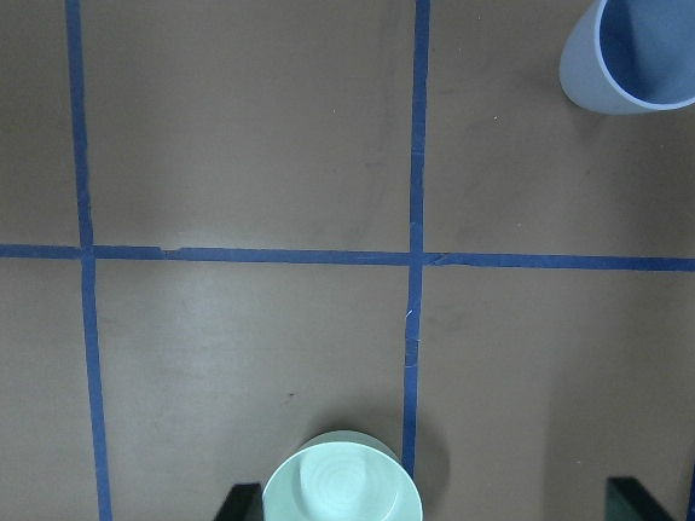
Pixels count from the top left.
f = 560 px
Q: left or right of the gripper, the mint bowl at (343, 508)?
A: From what I can see, left.
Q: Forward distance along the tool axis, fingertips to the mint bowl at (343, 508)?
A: That'd be 283 mm.
